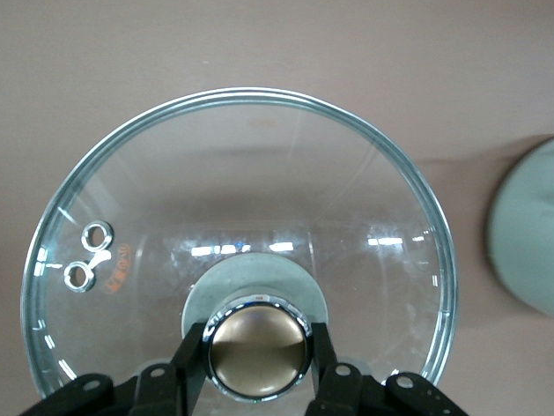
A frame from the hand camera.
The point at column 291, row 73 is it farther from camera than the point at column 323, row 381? yes
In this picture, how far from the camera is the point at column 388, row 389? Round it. approximately 0.11 meters
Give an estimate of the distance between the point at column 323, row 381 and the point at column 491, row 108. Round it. approximately 0.45 meters
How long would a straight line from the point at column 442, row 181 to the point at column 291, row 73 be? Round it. approximately 0.23 meters
